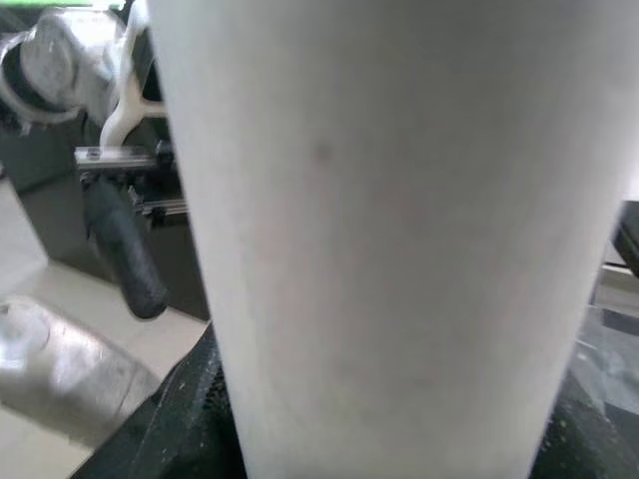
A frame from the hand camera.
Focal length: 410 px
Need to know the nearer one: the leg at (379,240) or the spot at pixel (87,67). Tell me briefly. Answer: The leg at (379,240) is closer.
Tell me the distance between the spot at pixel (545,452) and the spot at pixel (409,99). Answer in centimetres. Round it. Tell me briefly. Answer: Somewhere around 6 centimetres.
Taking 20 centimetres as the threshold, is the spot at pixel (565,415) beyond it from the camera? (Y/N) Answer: N
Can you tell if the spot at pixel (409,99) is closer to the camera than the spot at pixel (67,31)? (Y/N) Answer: Y
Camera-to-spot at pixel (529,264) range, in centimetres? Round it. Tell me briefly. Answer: Somewhere near 5 centimetres.
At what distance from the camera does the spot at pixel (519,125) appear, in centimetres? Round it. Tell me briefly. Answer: 5 centimetres from the camera.
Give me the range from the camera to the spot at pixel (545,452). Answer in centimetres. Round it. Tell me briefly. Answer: Depth: 6 centimetres.
